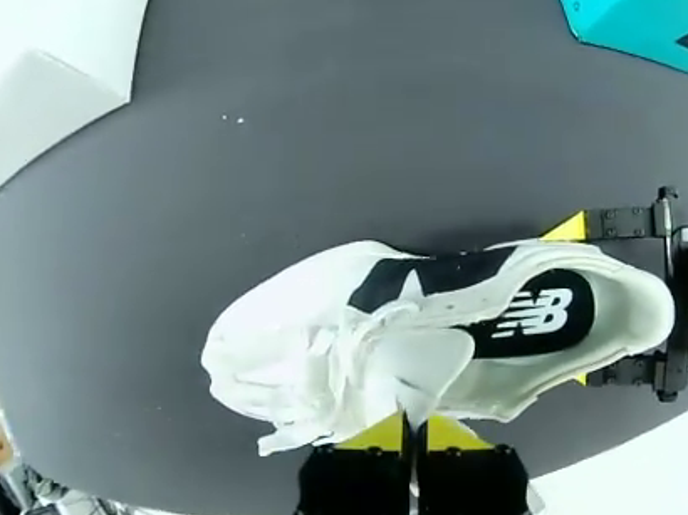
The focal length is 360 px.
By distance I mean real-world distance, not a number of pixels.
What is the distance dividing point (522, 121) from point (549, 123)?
2.5 cm

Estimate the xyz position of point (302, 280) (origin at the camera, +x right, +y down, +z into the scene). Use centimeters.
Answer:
(-2.5, 1.4, 21.3)

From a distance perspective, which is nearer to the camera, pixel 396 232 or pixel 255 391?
pixel 255 391

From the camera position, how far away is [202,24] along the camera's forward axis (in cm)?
25.2

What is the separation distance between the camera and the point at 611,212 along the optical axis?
0.18 m

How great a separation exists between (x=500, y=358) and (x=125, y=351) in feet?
1.02

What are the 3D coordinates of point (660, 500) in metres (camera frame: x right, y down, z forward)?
(1.647, 1.339, 0.969)

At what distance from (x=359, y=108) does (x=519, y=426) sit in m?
0.29

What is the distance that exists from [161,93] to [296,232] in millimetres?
182

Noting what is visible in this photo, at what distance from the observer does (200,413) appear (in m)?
0.27

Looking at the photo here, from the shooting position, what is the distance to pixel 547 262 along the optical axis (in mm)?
166

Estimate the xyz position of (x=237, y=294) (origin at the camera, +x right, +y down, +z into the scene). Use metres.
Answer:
(-0.081, 0.026, 0.259)

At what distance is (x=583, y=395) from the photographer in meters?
0.24

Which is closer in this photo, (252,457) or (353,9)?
(353,9)

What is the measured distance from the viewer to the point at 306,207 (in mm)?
252

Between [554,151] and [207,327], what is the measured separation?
30.8 centimetres

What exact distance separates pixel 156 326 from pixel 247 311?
115 millimetres

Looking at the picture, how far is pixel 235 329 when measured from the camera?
0.21 metres

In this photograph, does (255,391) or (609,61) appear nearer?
(255,391)

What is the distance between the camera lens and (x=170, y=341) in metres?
0.27

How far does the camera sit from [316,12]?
0.24 meters
